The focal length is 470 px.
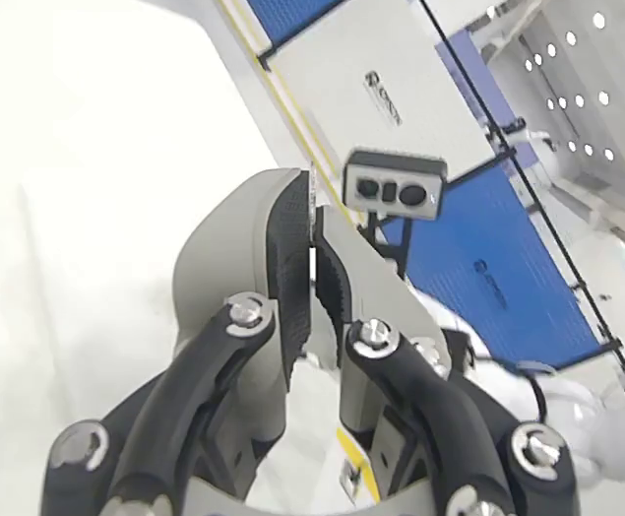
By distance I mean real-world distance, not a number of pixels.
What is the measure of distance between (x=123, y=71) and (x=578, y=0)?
270.91 inches

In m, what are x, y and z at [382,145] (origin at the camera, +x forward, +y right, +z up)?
(3.094, 0.467, 0.752)

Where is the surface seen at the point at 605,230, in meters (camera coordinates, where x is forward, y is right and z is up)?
(5.790, 3.690, 0.332)

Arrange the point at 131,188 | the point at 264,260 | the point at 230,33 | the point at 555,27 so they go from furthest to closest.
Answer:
the point at 555,27, the point at 230,33, the point at 131,188, the point at 264,260

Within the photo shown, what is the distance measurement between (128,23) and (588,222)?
6545 millimetres

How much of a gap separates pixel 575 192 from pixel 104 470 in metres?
6.997

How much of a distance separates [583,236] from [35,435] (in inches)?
258.94

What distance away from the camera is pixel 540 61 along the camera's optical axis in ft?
19.579

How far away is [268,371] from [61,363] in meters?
0.258

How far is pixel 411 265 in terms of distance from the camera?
3305 millimetres

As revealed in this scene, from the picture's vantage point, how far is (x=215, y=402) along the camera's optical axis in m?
0.084

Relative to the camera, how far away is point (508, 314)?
314.0 cm

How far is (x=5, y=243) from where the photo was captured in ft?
0.972

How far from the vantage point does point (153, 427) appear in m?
0.075

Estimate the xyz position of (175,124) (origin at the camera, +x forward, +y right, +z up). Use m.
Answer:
(0.535, -0.159, 0.154)

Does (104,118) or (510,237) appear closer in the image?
(104,118)

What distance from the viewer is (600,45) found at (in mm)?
5609

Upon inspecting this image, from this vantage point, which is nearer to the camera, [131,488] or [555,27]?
[131,488]

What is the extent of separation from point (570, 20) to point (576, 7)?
0.197 metres

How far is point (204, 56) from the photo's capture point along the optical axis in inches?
26.87

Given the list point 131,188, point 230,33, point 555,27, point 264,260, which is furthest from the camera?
point 555,27

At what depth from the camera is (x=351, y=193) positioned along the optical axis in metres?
0.309

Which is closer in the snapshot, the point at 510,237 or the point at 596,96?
the point at 510,237
